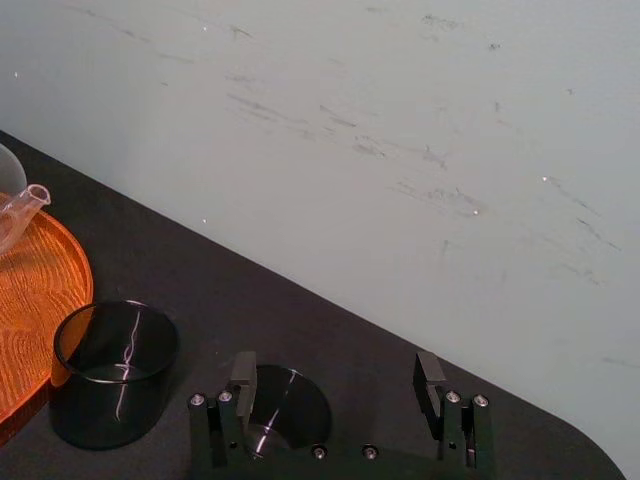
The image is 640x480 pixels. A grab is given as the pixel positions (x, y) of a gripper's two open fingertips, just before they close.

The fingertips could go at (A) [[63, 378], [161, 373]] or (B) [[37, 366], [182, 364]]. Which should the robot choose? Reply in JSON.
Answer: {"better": "B", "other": "too_narrow"}

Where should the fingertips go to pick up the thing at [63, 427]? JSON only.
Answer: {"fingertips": [[28, 371], [189, 374]]}

